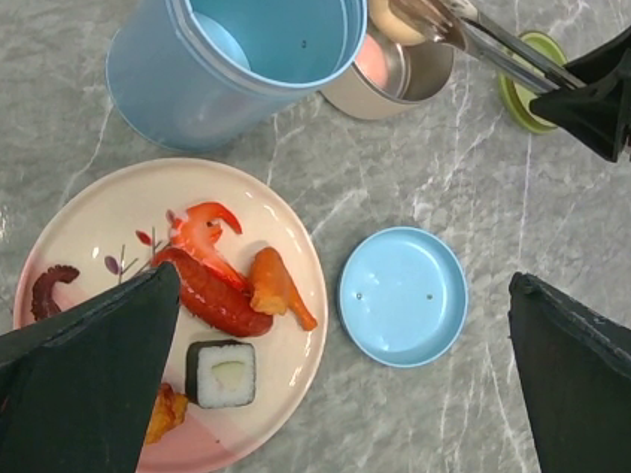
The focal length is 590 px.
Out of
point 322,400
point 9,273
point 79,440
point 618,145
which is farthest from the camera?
point 322,400

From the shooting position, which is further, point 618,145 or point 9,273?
point 618,145

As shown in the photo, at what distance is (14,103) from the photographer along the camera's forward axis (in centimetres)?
37.1

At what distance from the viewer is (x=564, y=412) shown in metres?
0.106

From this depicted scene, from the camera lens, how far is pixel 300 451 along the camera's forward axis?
449 mm

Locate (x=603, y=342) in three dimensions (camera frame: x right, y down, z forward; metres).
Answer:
(0.048, 0.018, 0.094)

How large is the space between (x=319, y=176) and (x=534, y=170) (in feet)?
0.897

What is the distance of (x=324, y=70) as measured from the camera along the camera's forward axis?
34.0cm

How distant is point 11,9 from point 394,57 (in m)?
0.291

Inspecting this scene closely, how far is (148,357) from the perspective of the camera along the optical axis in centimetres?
13.5

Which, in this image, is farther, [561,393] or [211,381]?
[211,381]

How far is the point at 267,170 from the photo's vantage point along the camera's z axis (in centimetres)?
45.4

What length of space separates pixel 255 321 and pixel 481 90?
1.140ft

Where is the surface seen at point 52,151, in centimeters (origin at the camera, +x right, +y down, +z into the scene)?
(-16.5, -5.4, 38.0)

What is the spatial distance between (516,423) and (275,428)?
275mm

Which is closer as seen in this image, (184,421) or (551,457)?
(551,457)

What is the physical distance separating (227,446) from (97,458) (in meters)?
0.316

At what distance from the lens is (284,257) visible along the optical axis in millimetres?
444

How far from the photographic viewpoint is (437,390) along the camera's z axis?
20.52 inches

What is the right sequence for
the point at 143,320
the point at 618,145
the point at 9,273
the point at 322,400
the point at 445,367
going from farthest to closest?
the point at 445,367, the point at 322,400, the point at 618,145, the point at 9,273, the point at 143,320

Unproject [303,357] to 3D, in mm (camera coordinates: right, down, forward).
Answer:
(-8, 90, 443)

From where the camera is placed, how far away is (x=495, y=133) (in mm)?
589

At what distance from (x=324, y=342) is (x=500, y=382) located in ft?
0.713
